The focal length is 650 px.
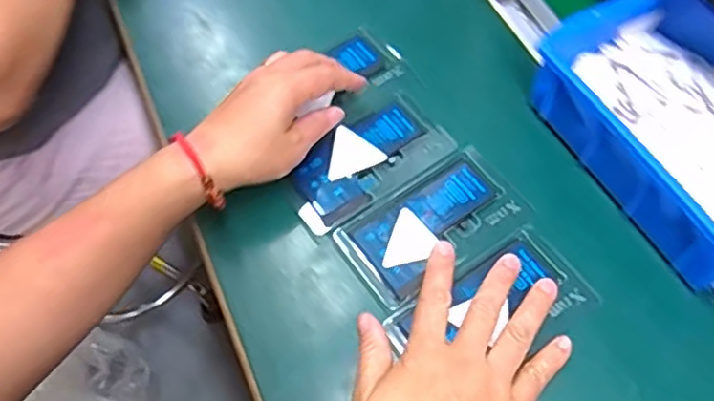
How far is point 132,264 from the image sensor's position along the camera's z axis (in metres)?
0.419

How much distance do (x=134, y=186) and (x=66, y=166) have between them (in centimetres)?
32.3

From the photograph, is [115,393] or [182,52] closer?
[182,52]

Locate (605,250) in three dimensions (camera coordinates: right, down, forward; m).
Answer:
(0.168, 0.034, 0.438)

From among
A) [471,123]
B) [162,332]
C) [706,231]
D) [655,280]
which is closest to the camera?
[706,231]

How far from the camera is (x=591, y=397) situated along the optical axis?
1.290 feet

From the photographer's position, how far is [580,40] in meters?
0.470

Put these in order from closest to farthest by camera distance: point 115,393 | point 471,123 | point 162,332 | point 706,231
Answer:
point 706,231 → point 471,123 → point 115,393 → point 162,332

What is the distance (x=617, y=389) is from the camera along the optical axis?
0.395 meters

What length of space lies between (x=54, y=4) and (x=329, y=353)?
344mm

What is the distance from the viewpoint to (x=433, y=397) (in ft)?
1.185

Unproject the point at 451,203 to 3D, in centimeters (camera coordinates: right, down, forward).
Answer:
(6.7, 0.2, 45.8)

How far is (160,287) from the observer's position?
3.604 ft

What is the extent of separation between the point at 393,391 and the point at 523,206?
166 millimetres

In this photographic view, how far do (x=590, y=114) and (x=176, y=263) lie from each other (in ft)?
2.706

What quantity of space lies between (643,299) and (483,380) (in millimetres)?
129

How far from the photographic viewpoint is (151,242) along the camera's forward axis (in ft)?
1.374

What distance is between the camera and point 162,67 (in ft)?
1.733

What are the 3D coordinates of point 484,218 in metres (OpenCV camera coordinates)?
(0.088, 0.012, 0.450)

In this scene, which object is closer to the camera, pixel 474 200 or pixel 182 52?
pixel 474 200

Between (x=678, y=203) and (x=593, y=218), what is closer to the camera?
(x=678, y=203)

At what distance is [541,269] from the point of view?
1.409ft

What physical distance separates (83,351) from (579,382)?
0.860m
